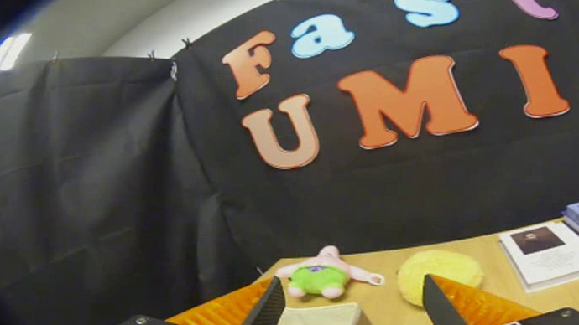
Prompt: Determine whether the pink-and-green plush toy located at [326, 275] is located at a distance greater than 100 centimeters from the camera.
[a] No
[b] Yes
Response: [a]

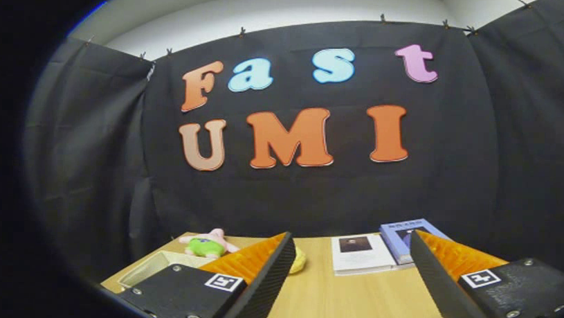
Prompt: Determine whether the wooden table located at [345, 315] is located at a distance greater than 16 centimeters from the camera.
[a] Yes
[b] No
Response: [a]

